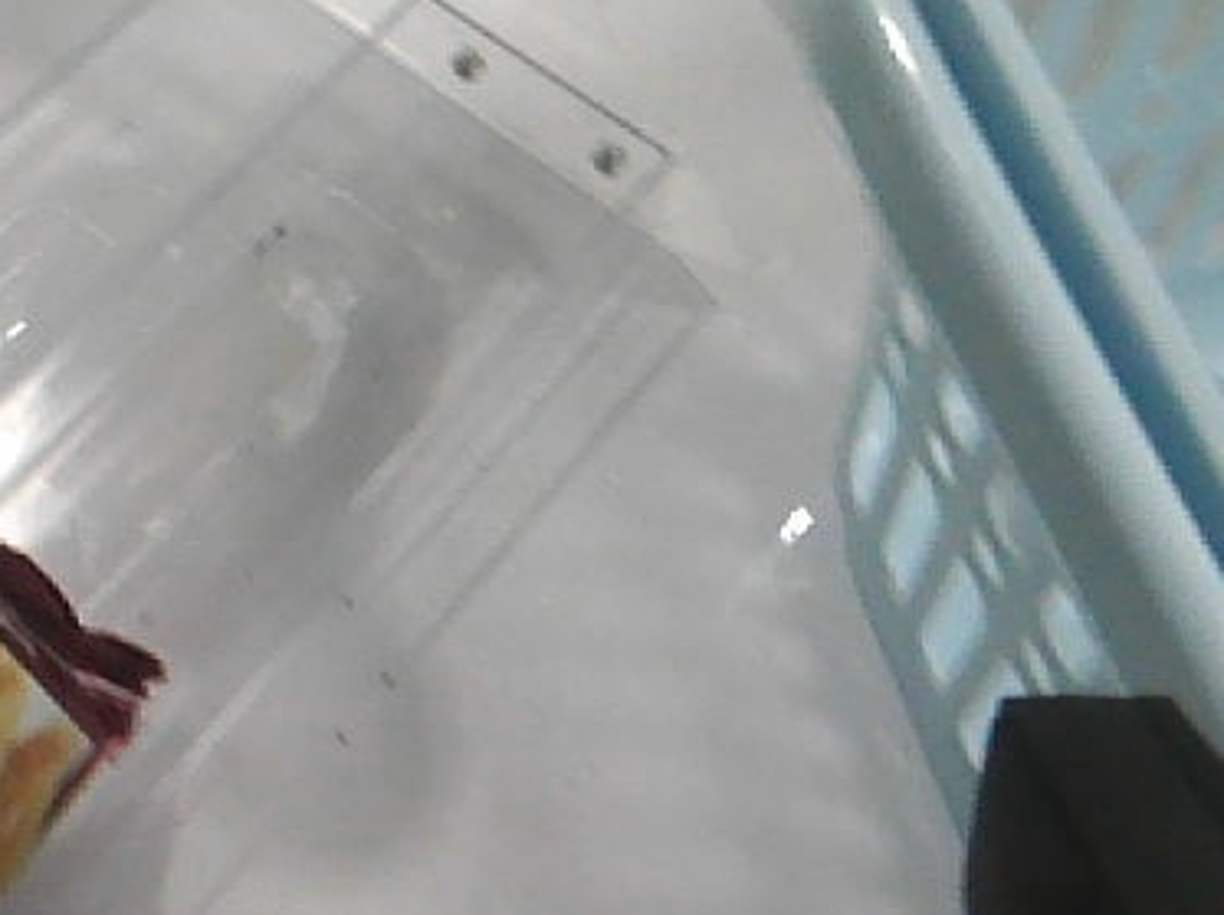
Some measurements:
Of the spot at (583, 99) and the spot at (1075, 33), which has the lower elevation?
The spot at (583, 99) is lower.

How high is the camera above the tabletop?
The camera is at 0.35 metres.

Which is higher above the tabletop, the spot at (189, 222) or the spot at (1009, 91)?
The spot at (1009, 91) is higher.

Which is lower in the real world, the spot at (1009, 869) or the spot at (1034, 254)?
It's the spot at (1034, 254).

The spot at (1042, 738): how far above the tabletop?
Its height is 0.25 metres.

